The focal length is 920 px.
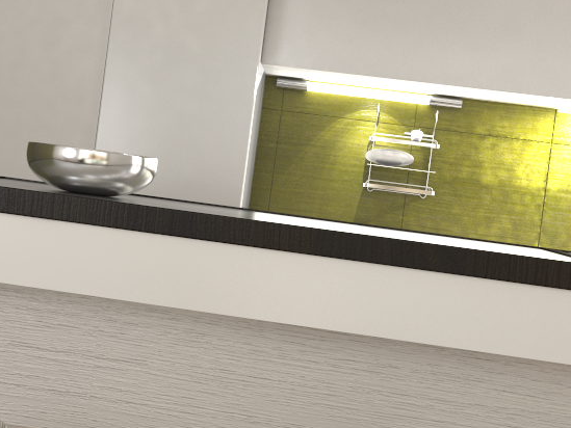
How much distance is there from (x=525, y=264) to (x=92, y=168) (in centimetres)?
94

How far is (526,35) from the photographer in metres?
3.27

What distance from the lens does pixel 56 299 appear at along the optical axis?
2057 mm

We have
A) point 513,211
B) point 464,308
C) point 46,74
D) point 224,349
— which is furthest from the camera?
point 513,211

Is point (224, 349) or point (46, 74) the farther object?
point (46, 74)

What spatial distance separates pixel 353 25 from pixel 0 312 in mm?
1756

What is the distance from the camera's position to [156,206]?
198 cm

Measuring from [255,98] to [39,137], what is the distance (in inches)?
30.5

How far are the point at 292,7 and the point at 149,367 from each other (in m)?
1.68

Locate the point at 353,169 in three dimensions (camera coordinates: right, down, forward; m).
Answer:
(0.26, -0.17, 3.63)

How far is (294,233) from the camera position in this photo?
5.98ft

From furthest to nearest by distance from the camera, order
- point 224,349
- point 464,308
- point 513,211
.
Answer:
point 513,211 → point 224,349 → point 464,308

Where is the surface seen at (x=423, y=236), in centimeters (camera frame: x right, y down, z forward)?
(33, 5, 227)

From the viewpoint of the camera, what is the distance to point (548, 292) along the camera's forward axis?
182 cm

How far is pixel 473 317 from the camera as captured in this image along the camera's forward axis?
182cm

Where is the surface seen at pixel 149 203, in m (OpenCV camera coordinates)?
(-0.31, -0.02, 2.10)

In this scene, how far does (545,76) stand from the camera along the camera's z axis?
3.27m

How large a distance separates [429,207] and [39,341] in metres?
1.95

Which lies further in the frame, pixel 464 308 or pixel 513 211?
pixel 513 211

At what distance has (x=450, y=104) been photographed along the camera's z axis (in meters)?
3.58

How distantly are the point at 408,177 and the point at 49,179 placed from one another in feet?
6.08

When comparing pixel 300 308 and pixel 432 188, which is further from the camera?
pixel 432 188

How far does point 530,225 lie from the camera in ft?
11.9
